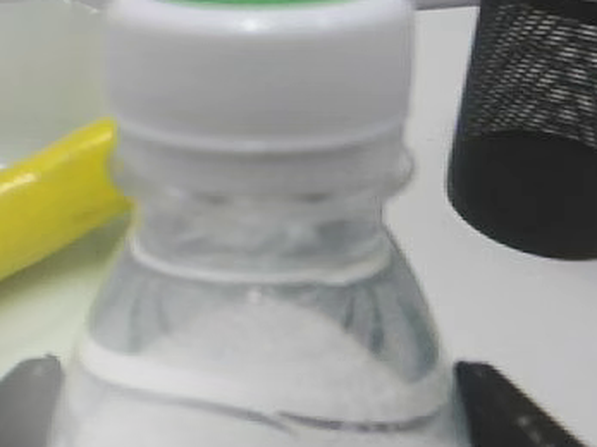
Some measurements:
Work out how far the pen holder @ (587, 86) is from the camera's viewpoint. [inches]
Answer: 11.5 in
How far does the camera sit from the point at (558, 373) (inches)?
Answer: 11.2 in
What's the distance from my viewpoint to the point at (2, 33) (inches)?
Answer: 13.4 in
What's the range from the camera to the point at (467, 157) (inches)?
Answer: 13.3 in
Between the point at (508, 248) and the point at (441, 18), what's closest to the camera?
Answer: the point at (508, 248)
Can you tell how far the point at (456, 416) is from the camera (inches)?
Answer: 4.4 in
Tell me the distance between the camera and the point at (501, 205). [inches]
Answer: 13.1 in
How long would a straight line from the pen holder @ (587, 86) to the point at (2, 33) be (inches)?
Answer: 8.9 in
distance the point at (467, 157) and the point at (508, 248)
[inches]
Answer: 1.5 in
